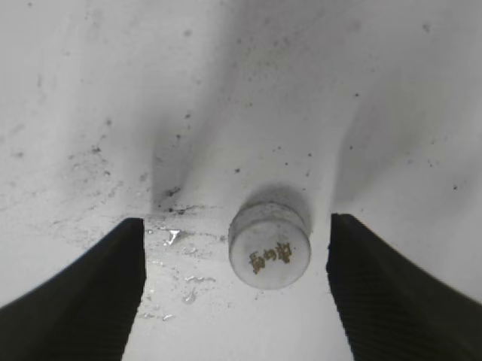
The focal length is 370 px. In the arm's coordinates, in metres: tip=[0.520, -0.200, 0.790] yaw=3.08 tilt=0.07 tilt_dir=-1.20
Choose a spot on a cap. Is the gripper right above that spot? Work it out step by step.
Cap: at (269, 246)
Where the gripper would land: (239, 238)
Gap right in the image ≈ 0.010 m
Gap up in the image ≈ -0.002 m
Image right, in the arm's axes = (cos(yaw), sin(yaw)) = (cos(3.08), sin(3.08)) = (-0.998, 0.062)
Image up, in the arm's axes = (-sin(yaw), cos(yaw)) = (-0.062, -0.998)
Move = gap right × image right + gap up × image up = 0.010 × (-0.998, 0.062) + (-0.002) × (-0.062, -0.998) = (-0.010, 0.003) m
Target = tip + move = (0.520, -0.200) + (-0.010, 0.003) = (0.510, -0.197) m
Length of the move = √((-0.010)² + 0.003²) = 0.010 m
Lined up (within 0.02 m)? 0.010 < 0.02, so yes
